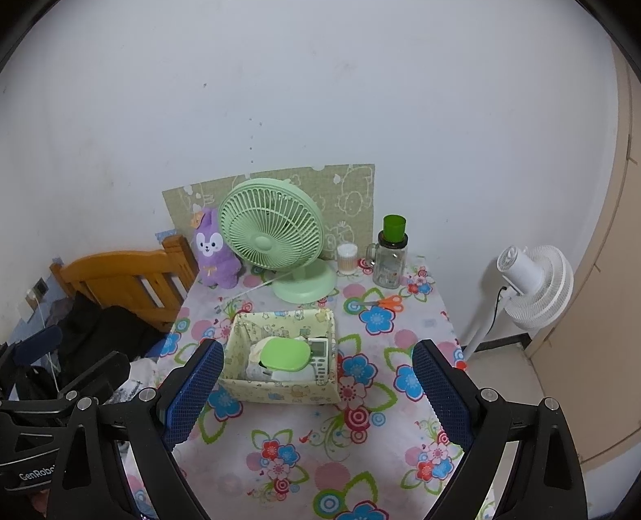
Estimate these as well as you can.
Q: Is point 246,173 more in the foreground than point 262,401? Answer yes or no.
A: No.
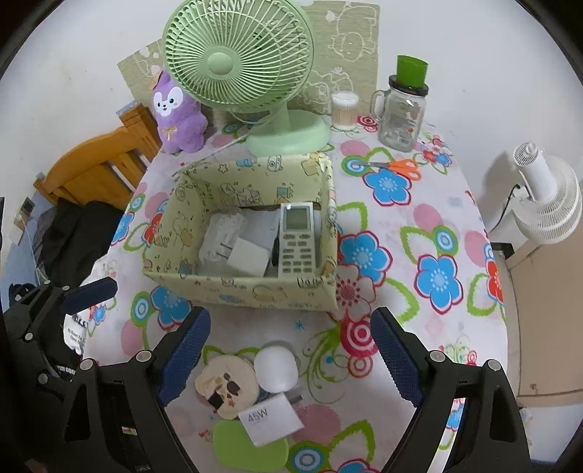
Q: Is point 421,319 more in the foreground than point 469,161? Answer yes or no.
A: Yes.
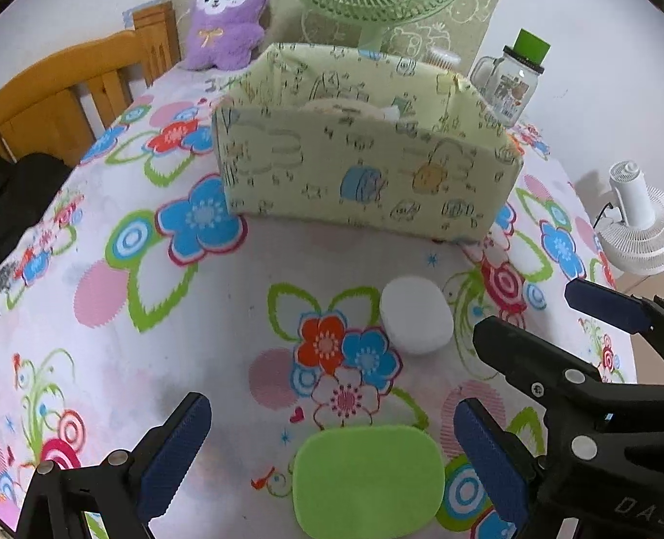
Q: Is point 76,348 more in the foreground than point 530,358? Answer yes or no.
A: No.
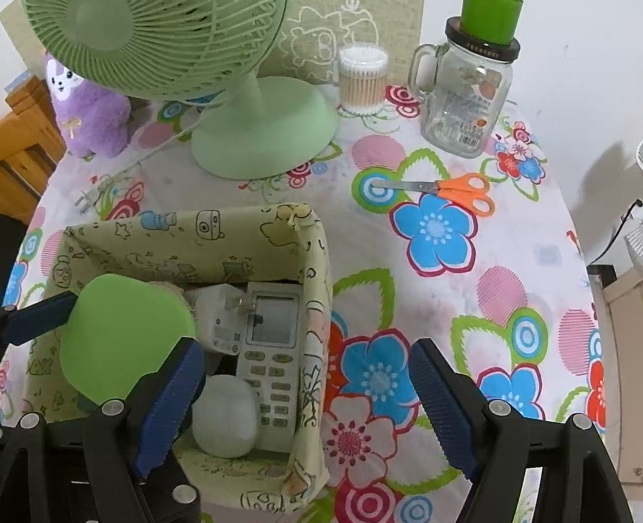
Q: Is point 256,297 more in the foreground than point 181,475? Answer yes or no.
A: No.
